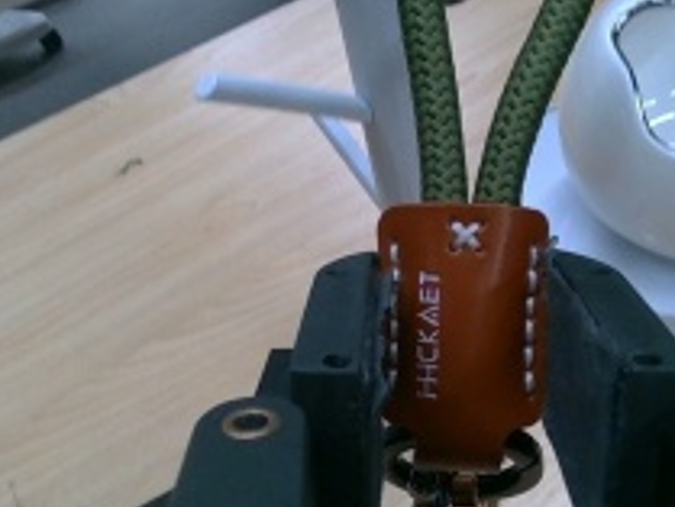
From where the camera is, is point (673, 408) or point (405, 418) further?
point (405, 418)

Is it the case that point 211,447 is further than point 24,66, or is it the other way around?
point 24,66

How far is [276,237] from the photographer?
37.4cm

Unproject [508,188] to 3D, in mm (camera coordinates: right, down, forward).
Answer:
(25, -9, 100)

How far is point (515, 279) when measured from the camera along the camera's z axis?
0.305ft

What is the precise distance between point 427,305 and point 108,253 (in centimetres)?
32.3

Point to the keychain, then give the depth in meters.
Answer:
[456,308], 0.093 meters

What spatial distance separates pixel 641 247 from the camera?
0.942ft

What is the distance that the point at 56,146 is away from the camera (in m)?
0.473

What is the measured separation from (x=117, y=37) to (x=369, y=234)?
1.595 m

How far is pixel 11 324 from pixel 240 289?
0.383ft

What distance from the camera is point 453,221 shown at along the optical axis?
0.307 ft

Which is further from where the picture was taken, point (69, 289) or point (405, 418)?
point (69, 289)

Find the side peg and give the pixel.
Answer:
(279, 95)

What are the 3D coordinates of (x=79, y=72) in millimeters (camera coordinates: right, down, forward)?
(-595, -419, 1684)

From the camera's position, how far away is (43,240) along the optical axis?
405 millimetres

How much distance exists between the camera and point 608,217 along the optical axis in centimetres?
28.8

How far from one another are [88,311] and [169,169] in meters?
0.111

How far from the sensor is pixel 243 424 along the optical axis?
7.2 cm
